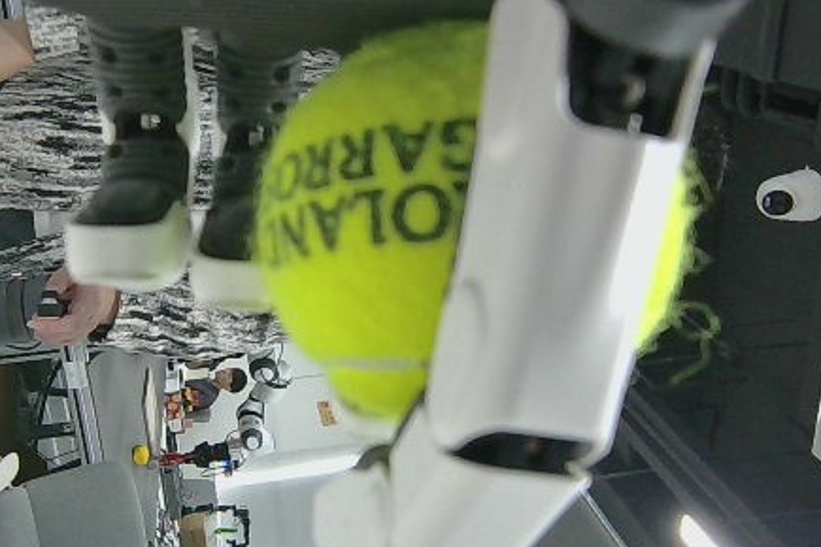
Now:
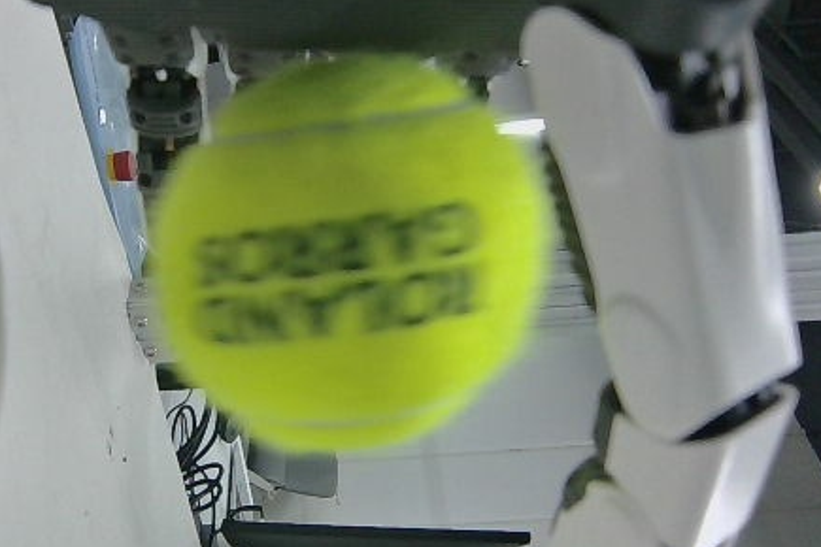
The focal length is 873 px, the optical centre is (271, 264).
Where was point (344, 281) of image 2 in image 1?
moved
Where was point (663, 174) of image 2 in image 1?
moved
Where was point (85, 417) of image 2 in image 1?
out of view
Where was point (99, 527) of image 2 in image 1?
out of view
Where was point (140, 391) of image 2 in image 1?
out of view
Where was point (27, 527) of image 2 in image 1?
out of view
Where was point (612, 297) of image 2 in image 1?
on the gripper
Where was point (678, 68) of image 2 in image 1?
on the gripper
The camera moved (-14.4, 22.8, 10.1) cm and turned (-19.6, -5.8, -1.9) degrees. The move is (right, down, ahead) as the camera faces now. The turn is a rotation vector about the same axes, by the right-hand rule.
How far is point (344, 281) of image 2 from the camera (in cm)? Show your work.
In image 1: it moved, so can't triangulate
Depth ≈ 10.0 cm
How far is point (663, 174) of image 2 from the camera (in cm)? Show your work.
In image 1: it moved, so can't triangulate
Depth ≈ 7.8 cm
